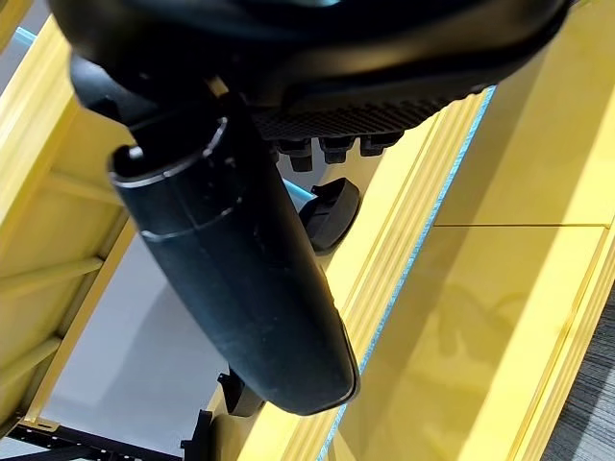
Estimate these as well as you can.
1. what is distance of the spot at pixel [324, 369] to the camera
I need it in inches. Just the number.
3.1
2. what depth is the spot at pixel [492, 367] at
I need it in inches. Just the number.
20.0
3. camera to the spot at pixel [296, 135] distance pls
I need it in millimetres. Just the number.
84
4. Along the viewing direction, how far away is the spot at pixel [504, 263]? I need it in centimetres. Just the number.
57.5
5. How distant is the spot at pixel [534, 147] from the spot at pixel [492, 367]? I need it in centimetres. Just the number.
47.3
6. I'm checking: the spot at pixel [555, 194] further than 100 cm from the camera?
no
